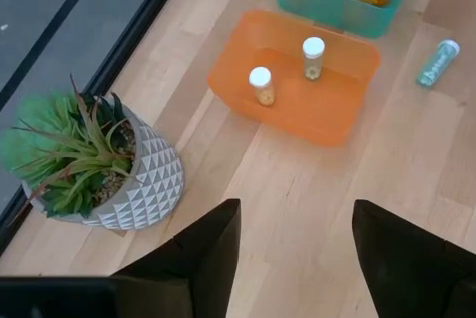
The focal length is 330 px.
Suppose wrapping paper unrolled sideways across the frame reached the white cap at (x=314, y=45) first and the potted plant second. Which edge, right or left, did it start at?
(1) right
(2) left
1

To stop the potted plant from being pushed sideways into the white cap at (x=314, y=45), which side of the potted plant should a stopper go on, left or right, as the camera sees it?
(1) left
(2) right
2

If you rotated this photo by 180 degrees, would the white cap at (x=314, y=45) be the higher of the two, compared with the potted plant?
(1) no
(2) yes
1

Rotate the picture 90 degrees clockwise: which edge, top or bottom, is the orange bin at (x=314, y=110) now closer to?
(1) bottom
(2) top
1

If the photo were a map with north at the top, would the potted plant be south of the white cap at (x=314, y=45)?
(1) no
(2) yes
2

